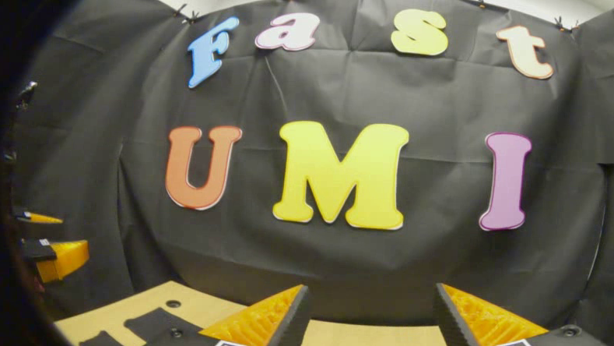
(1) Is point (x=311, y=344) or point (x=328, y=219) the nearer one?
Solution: point (x=311, y=344)
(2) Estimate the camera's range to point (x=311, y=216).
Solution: 68.7 centimeters
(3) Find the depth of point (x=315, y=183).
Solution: 69.6 centimeters
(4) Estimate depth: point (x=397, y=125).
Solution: 66.3 centimeters
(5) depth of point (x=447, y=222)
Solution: 58.2 centimeters
